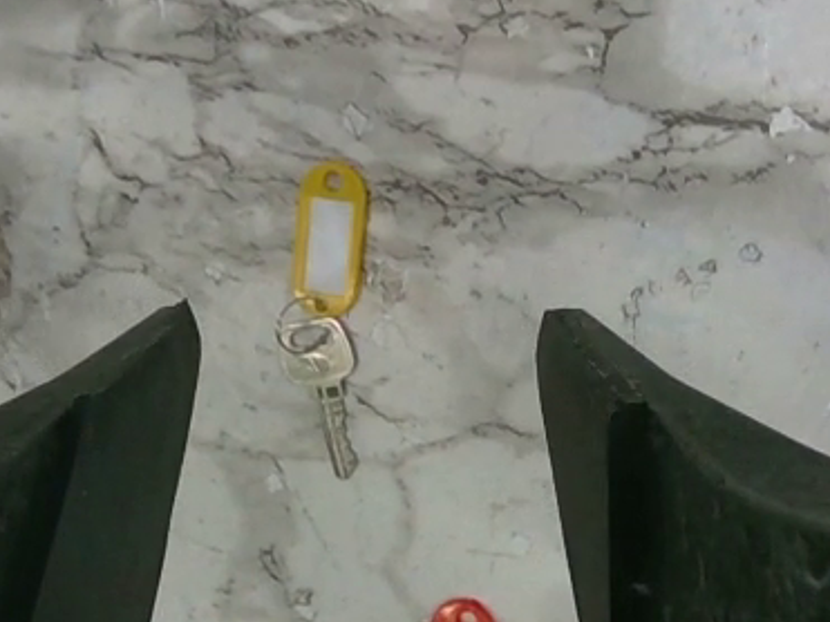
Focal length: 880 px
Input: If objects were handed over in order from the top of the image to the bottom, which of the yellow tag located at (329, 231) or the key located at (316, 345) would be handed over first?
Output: the yellow tag
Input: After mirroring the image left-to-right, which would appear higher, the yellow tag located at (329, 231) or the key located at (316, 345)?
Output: the yellow tag
